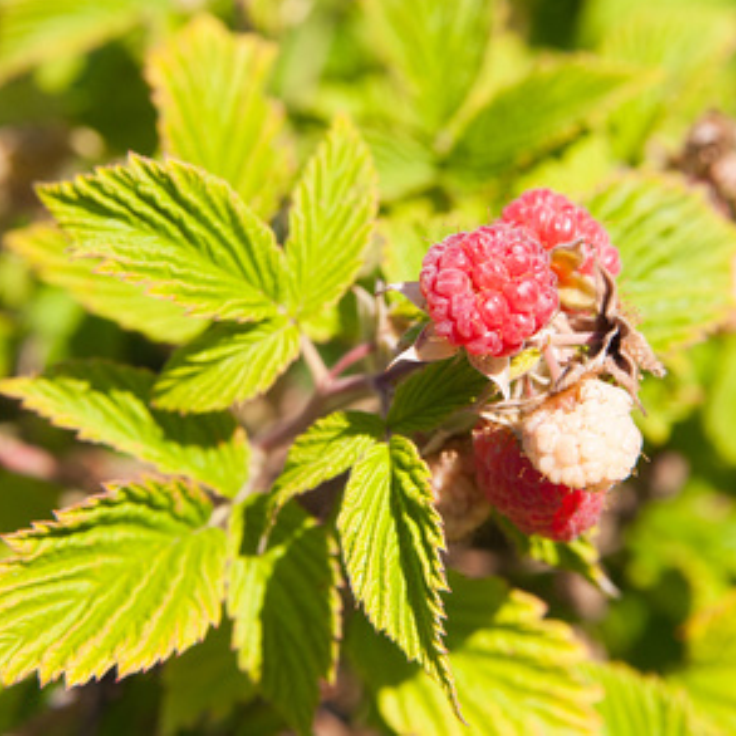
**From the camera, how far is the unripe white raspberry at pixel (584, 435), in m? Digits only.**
0.16

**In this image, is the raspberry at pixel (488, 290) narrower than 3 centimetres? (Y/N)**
Y

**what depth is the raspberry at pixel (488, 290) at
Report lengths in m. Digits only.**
0.17

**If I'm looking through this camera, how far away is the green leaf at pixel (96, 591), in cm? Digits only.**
19

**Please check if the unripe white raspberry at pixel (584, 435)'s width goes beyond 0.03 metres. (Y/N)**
N

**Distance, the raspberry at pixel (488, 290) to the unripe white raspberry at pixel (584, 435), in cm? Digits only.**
2

